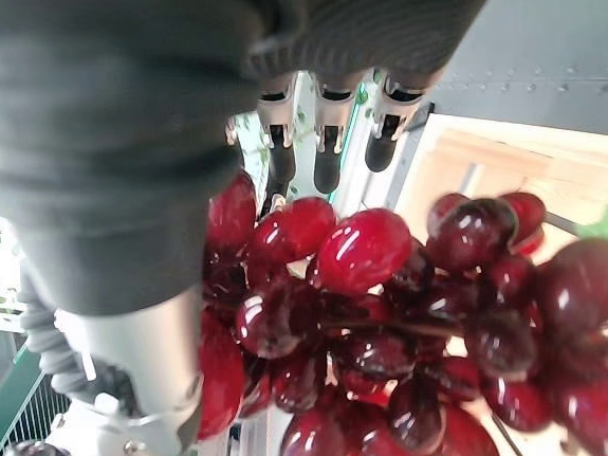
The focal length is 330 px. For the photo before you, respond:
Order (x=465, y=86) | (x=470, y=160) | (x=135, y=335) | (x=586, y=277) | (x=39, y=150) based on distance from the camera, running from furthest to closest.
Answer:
(x=465, y=86) > (x=470, y=160) > (x=586, y=277) > (x=135, y=335) > (x=39, y=150)

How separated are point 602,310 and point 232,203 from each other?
11.2cm

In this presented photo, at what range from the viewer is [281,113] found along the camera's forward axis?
0.172m

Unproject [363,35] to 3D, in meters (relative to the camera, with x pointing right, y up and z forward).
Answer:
(0.011, 0.037, 0.068)

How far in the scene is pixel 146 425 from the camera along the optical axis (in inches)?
3.10

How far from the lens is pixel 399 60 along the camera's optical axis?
0.079 meters

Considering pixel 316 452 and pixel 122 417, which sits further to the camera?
pixel 316 452

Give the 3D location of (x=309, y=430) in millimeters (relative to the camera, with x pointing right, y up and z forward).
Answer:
(2, -68, 109)

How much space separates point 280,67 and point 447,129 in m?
0.310

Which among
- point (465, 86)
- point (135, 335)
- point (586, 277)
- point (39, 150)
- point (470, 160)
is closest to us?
point (39, 150)

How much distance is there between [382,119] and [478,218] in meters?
0.060

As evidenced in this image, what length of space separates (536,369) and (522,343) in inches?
0.67

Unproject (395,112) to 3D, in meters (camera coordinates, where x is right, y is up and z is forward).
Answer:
(0.036, 0.045, 0.137)

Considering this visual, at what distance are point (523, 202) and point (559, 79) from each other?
14.97 inches

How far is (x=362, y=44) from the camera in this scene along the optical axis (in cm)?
7.0

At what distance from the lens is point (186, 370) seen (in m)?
0.076

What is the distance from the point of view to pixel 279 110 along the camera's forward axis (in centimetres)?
17.0

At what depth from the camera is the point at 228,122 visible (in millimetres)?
62

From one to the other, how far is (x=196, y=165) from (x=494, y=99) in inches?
22.66

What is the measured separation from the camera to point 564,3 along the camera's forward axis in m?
0.424

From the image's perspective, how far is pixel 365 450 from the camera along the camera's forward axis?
0.362ft

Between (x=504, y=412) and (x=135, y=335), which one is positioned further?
(x=504, y=412)

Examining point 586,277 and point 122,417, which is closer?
point 122,417
